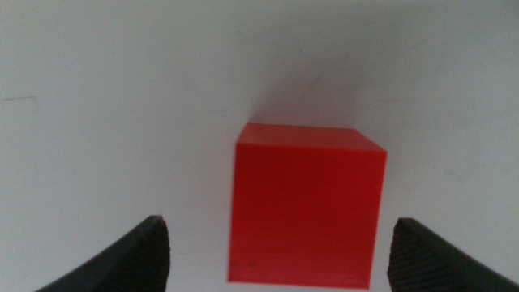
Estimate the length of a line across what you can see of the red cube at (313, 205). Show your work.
True size ~ 5.1 cm
Opposite edges: (233, 201), (378, 210)
Size in pixels = sqrt((378 - 233)**2 + (210 - 201)**2) = 145 px
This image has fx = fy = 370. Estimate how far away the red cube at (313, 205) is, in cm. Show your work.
Distance = focal length * true size / size in pixels = 370 * 5.1 / 145 = 13.0 cm
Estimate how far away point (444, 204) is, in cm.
17.0
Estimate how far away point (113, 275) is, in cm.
8.0
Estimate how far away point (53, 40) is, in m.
0.161
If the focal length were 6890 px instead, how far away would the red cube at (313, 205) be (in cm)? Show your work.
Distance = focal length * true size / size in pixels = 6890 * 5.1 / 145 = 242.3 cm
